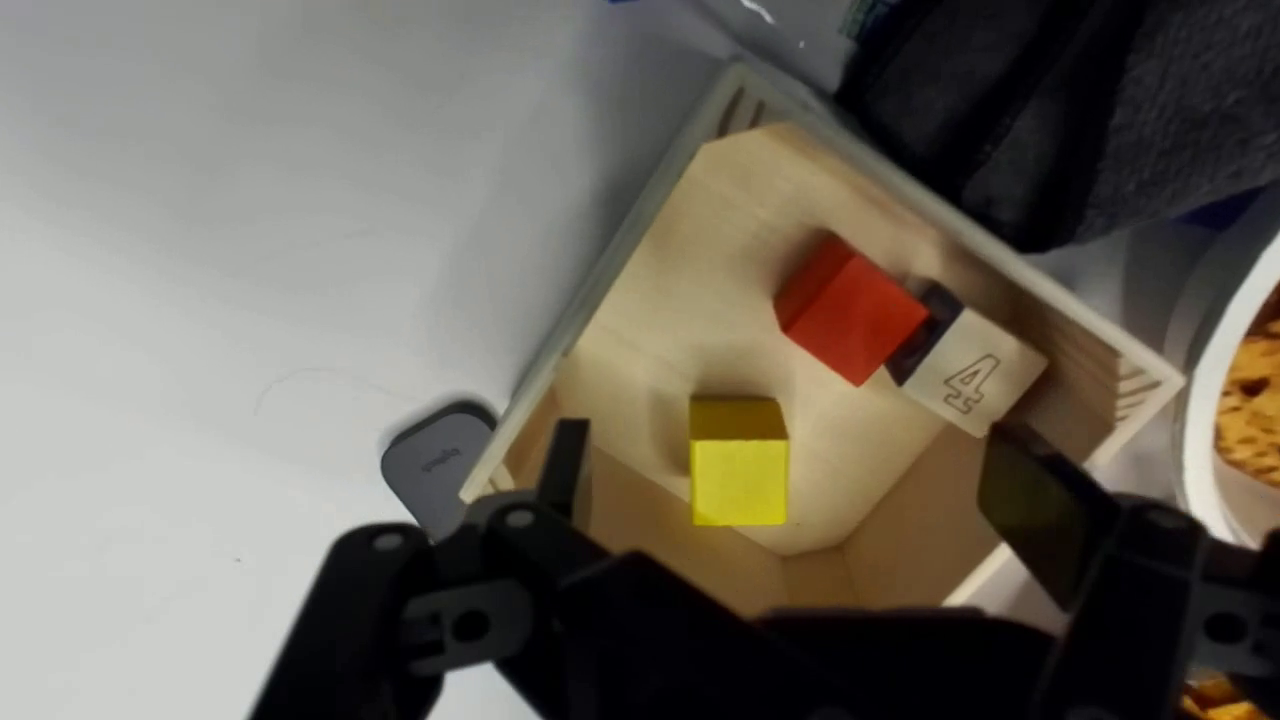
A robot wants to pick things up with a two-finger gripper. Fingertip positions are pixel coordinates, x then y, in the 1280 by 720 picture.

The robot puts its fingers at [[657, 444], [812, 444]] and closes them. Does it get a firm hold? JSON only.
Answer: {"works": true}

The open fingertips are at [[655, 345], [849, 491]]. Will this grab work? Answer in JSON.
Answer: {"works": true}

